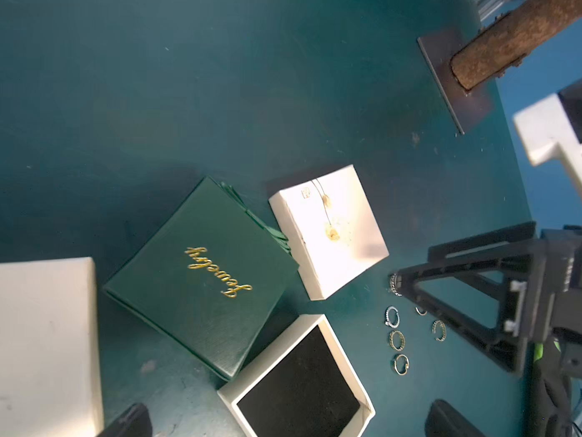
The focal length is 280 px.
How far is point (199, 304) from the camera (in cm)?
15.8
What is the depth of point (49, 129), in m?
0.164
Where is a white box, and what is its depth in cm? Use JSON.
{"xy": [322, 210], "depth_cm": 22.8}
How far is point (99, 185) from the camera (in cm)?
17.2
